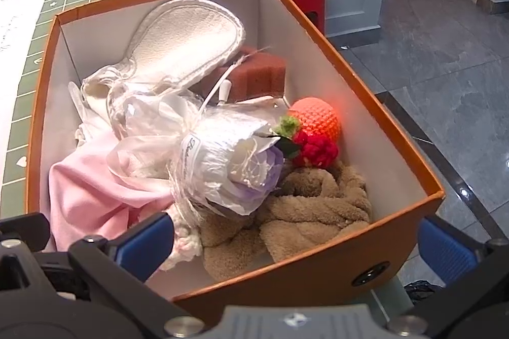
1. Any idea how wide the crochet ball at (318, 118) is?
3.8 cm
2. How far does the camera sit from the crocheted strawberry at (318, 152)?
25.4 cm
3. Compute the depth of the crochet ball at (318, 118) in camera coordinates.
26.5 cm
